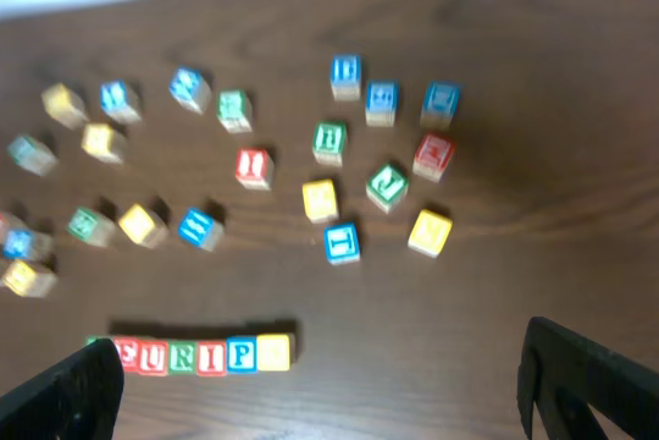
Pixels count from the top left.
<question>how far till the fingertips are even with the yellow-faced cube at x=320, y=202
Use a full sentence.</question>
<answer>Moving straight along its axis, the tool tip reaches the level of the yellow-faced cube at x=320, y=202 after 11.3 inches.</answer>
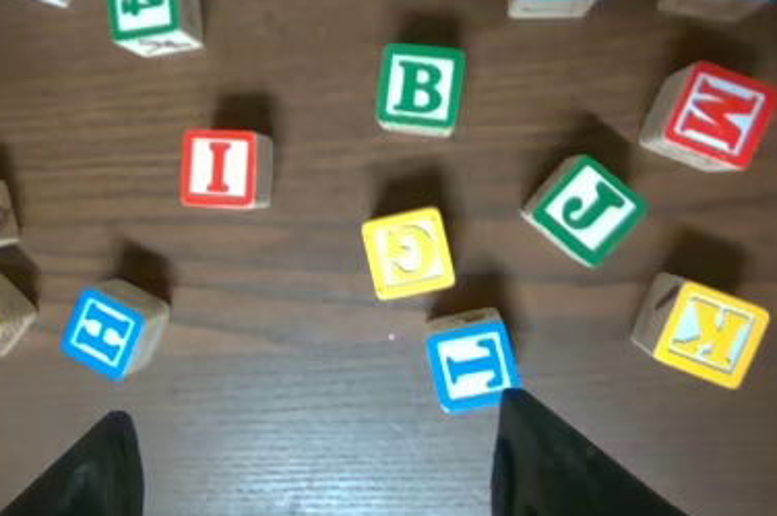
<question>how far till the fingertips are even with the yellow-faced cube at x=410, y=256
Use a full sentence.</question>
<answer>Moving straight along its axis, the tool tip reaches the level of the yellow-faced cube at x=410, y=256 after 6.0 inches.</answer>
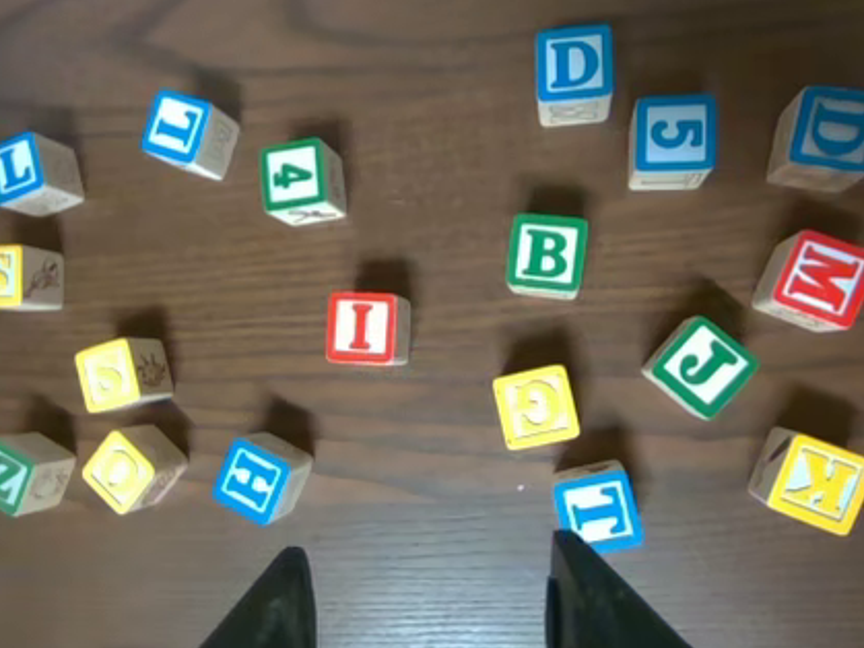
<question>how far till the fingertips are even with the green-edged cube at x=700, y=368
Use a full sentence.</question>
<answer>Moving straight along its axis, the tool tip reaches the level of the green-edged cube at x=700, y=368 after 6.4 inches.</answer>
